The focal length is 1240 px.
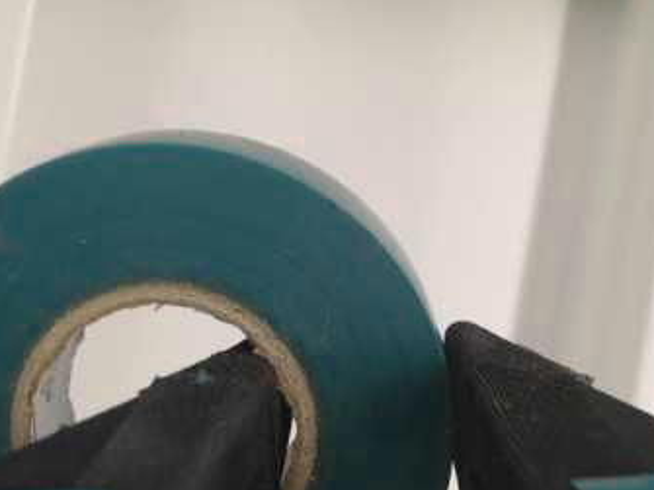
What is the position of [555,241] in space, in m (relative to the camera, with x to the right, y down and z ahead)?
(0.067, -0.001, 0.365)

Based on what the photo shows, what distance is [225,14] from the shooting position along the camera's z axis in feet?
1.24

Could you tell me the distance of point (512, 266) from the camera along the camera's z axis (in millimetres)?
366

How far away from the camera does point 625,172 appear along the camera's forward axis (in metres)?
0.35

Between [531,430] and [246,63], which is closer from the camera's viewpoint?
[531,430]

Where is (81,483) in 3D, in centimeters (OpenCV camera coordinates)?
(-2.0, 2.0, 10.2)

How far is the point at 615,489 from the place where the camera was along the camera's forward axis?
99 mm

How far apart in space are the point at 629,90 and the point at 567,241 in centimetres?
4.7

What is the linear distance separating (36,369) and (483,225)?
9.41 inches

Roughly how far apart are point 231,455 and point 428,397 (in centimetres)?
3.4

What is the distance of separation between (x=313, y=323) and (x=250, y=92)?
239mm

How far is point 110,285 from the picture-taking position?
14.2 centimetres

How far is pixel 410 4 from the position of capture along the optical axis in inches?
14.72

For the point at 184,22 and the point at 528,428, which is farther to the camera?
the point at 184,22

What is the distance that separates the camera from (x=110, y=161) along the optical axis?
0.14 metres

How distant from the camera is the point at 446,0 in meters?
0.37

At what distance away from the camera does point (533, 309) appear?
364 mm

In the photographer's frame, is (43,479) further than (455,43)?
No

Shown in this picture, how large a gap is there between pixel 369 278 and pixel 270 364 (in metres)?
0.02

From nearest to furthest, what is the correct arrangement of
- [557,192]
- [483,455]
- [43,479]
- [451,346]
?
[43,479]
[483,455]
[451,346]
[557,192]

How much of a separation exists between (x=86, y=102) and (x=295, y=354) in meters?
0.25

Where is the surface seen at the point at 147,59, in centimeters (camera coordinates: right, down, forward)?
(-5.4, -5.6, 37.9)

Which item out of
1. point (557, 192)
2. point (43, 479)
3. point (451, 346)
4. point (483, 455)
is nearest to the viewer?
point (43, 479)
